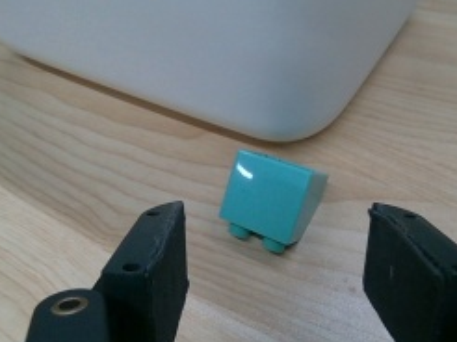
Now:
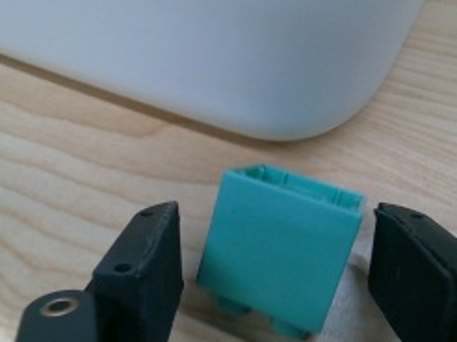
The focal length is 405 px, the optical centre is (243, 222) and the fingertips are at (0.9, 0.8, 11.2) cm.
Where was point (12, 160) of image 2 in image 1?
[105, 151]
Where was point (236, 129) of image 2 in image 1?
[249, 132]
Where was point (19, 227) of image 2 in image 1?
[110, 190]
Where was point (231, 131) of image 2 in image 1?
[246, 134]
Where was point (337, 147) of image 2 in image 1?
[316, 148]
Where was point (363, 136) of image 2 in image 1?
[334, 141]
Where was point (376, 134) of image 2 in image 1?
[343, 141]
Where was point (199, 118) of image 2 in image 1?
[225, 125]
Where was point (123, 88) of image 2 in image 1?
[176, 104]
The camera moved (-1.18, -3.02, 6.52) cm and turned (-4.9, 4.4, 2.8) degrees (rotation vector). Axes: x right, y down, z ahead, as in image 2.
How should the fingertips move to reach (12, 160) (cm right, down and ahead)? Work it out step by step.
In image 1: (105, 151)
Lens distortion: small
Corrected for the turn = (105, 151) rotated by (4.9, -4.4, -2.8) degrees = (62, 120)
Shift in x = 62 - 12 = 50 px
Pixels from centre = 62 - 243 = -181 px
Depth = (focal length * move right - pixels from centre * move ahead) / shift = (405 * (-1.18) - (-181) * 6.52) / 50 = (-477.9 - (-1180.12)) / 50 = 702.22 / 50 = 14.0 cm
Right of the camera = (x - centre x) * depth / focal length = (12 - 243) * 14.0 / 405 = -8.0 cm
Down from the camera = (y - centre y) * depth / focal length = (160 - 222) * 14.0 / 405 = -2.1 cm
Offset = (right, down, depth) - fingertips = (-8.0, -2.1, 14.0) - (0.9, 0.8, 11.2) = (-8.9, -2.9, 2.8) cm
Is that point where the fingertips would close? no
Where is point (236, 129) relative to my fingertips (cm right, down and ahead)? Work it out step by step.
In image 1: (249, 132)
Lens distortion: small
Corrected for the turn = (249, 132) rotated by (4.9, -4.4, -2.8) degrees = (212, 95)
Shift in y = 95 - 129 = -34 px
Pixels from centre = 95 - 222 = -127 px
Depth = (focal length * move down - pixels from centre * move ahead) / shift = (405 * (-3.02) - (-127) * 6.52) / (-34) = (-1223.1 - (-828.04)) / (-34) = -395.06 / (-34) = 11.6 cm
Right of the camera = (x - centre x) * depth / focal length = (236 - 243) * 11.6 / 405 = -0.2 cm
Down from the camera = (y - centre y) * depth / focal length = (129 - 222) * 11.6 / 405 = -2.7 cm
Offset = (right, down, depth) - fingertips = (-0.2, -2.7, 11.6) - (0.9, 0.8, 11.2) = (-1.1, -3.5, 0.4) cm
Is that point where the fingertips would close? no
